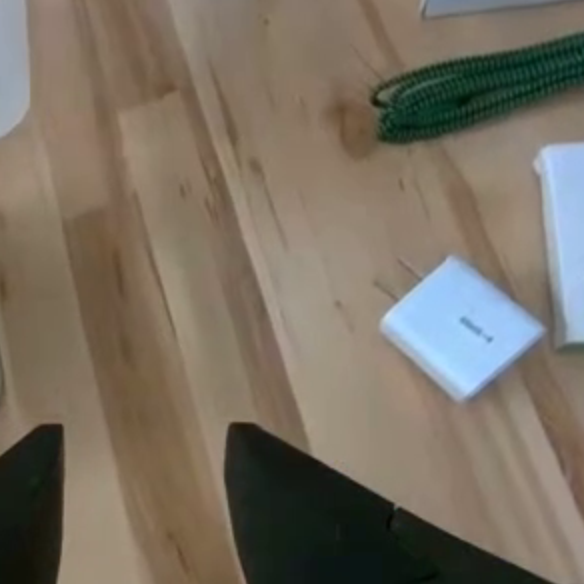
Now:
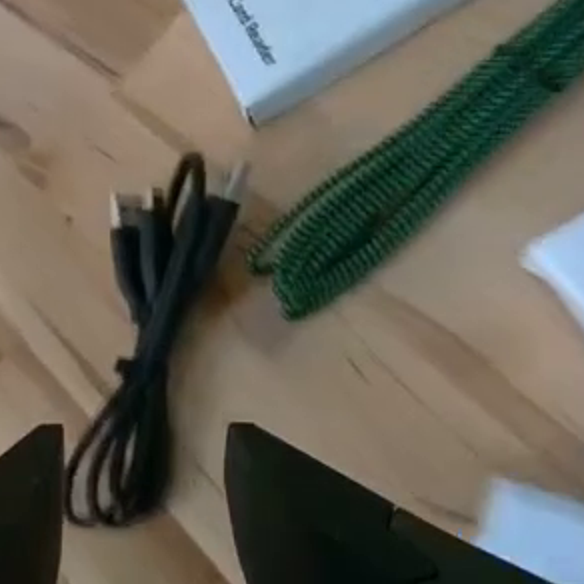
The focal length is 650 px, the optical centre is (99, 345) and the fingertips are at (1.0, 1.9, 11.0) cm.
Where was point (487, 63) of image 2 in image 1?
out of view
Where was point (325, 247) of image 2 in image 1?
[421, 103]
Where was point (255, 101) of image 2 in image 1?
out of view
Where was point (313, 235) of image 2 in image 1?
[418, 92]
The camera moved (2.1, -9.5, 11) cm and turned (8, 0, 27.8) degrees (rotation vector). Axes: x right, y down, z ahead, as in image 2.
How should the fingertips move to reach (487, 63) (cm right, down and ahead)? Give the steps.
Same point in image 1: out of view, so can't triangulate
Estimated depth ≈ 18.2 cm
Right of the camera ≈ 11.0 cm
Down from the camera ≈ -8.0 cm
From the fingertips = (right, down, depth) - fingertips = (11.0, -8.0, 18.2) - (1.0, 1.9, 11.0) = (10.0, -9.9, 7.2) cm
Between the fingers? no
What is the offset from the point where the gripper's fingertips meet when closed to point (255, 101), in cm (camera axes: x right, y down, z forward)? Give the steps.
Same point in image 1: out of view, so can't triangulate
Estimated depth ≈ 20.9 cm
Right of the camera = (x - centre x) · depth / focal length = (255 - 99) · 20.9 / 650 = 5.0 cm
Down from the camera = (y - centre y) · depth / focal length = (101 - 345) · 20.9 / 650 = -7.8 cm
From the fingertips = (right, down, depth) - fingertips = (5.0, -7.8, 20.9) - (1.0, 1.9, 11.0) = (4.0, -9.7, 9.9) cm
Between the fingers? no
